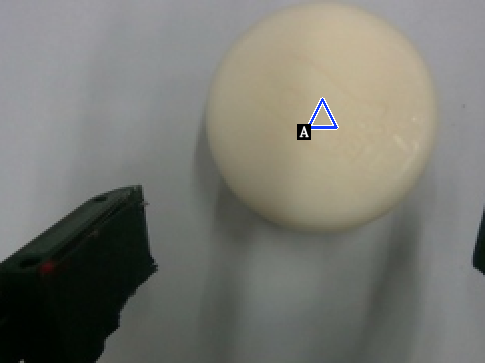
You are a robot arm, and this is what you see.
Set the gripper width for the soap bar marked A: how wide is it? 6.3 cm
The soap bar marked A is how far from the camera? 9.2 cm
